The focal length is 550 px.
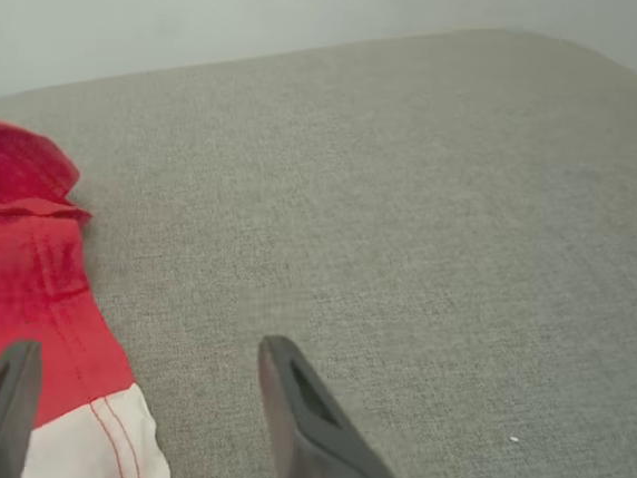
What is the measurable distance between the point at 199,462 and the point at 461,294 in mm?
125

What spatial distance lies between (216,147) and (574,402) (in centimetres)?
20.9

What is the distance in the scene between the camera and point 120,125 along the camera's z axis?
0.337 metres

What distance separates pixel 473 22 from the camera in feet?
2.165

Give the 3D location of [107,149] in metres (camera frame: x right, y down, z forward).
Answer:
(-0.120, -0.054, 0.309)

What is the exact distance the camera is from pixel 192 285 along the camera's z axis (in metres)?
0.225

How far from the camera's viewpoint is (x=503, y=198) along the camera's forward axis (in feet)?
0.946

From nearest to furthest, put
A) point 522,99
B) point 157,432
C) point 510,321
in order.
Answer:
1. point 157,432
2. point 510,321
3. point 522,99

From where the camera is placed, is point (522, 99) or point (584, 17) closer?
point (522, 99)

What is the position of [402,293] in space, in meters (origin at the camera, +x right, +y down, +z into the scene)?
(0.033, 0.022, 0.234)

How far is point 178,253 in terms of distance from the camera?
240mm

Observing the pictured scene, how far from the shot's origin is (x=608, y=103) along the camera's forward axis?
38.5cm

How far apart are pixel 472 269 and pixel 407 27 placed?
456 millimetres

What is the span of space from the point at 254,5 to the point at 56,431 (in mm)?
524

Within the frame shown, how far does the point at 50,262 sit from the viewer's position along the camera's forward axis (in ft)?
0.637

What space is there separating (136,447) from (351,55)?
1.156 ft

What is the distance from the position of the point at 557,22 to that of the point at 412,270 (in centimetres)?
53.6

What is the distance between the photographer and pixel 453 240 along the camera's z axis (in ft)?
0.858

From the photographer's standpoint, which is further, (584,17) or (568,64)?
(584,17)

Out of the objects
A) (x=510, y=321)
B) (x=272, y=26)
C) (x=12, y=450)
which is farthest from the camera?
(x=272, y=26)

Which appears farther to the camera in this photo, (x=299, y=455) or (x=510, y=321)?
(x=510, y=321)

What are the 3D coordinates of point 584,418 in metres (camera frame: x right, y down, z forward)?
(0.087, 0.061, 0.200)

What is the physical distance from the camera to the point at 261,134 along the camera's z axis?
1.073 ft
